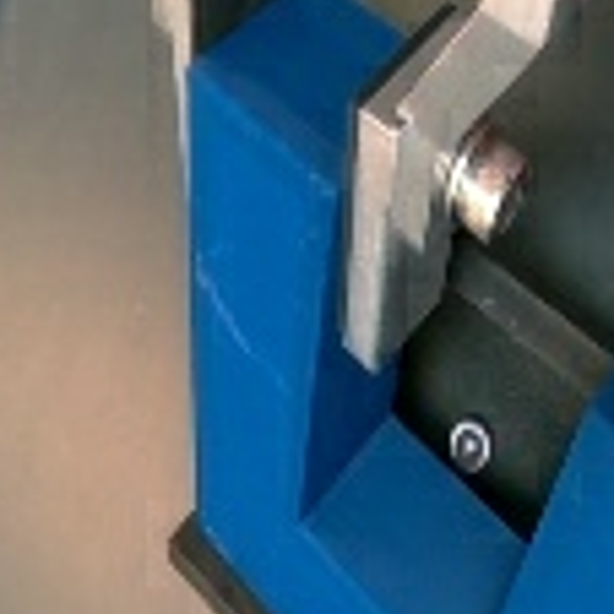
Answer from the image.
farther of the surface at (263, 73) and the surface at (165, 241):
The surface at (165, 241).
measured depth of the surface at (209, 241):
14.5 cm.
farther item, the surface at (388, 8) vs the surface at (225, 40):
The surface at (388, 8).
